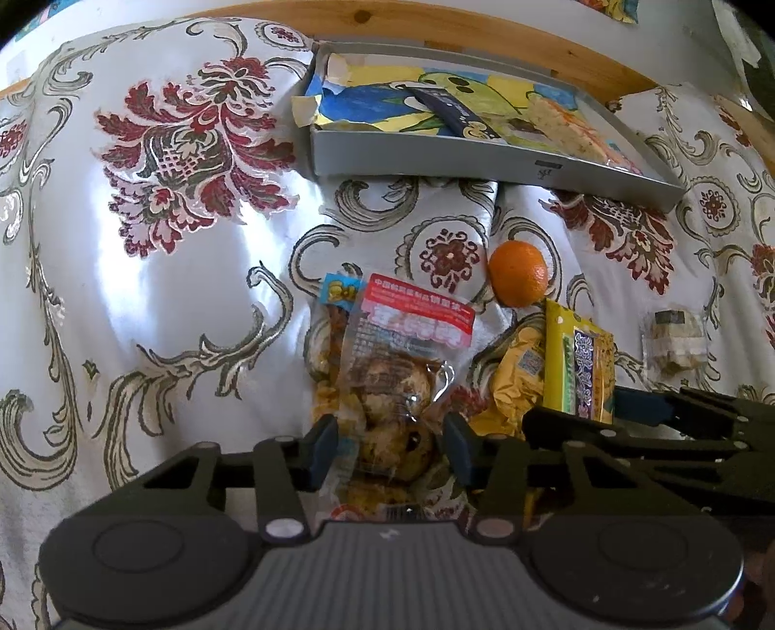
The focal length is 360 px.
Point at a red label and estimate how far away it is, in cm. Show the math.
Location: (407, 309)
Edge pixels: (364, 295), (471, 329)
Span in pixels = √((471 − 364)² + (329 − 295)²) = 112 px
True span ≈ 5.8 cm
Distance from the camera = focal length × true span ÷ span in pixels = 360 × 5.8 ÷ 112 = 18.6 cm
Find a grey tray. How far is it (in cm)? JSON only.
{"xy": [340, 151], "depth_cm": 20.7}
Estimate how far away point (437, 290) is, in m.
0.197
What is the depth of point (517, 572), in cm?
4.6
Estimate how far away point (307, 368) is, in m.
0.171
